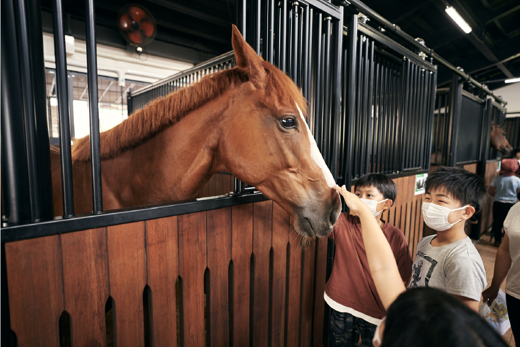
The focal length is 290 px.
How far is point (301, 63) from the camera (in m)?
1.312
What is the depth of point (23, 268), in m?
0.680
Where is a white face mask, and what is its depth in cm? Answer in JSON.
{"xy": [438, 216], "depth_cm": 102.1}
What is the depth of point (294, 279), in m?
1.303
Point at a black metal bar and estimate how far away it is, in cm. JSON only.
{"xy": [123, 216], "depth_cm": 80.2}
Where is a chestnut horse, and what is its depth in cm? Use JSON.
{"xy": [211, 144], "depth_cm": 103.1}
